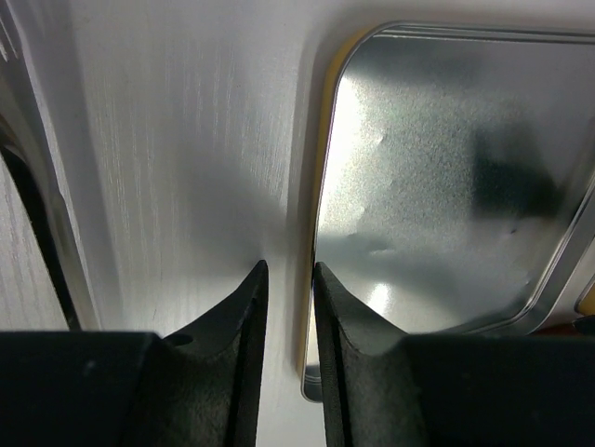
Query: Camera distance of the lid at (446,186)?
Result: 166mm from the camera.
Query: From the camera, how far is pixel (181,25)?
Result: Looks like 98mm.
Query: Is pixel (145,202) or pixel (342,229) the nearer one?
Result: Pixel (145,202) is the nearer one.
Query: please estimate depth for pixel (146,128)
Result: It's 108mm away.
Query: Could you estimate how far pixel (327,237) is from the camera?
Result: 156mm or so.
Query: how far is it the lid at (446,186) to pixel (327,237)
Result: approx 61mm
